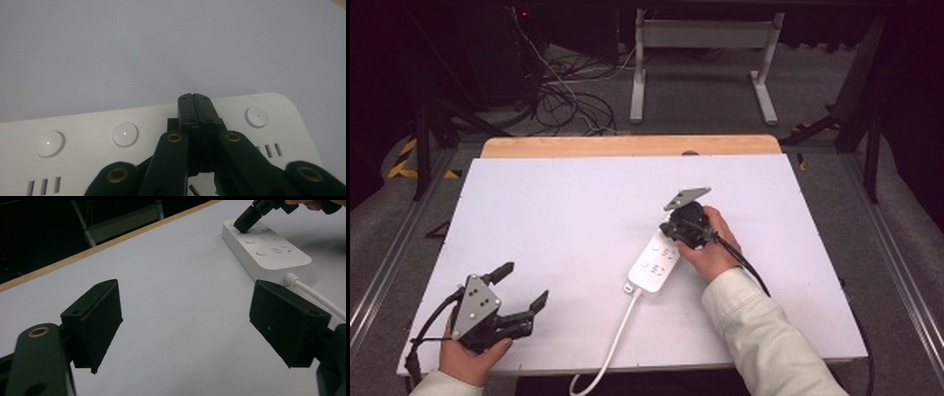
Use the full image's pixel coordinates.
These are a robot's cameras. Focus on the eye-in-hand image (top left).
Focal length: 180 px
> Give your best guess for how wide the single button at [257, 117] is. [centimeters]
1.4 cm
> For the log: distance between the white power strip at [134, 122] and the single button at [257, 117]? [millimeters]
76 mm
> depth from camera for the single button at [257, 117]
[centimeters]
11.0 cm
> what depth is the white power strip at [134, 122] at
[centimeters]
10.7 cm
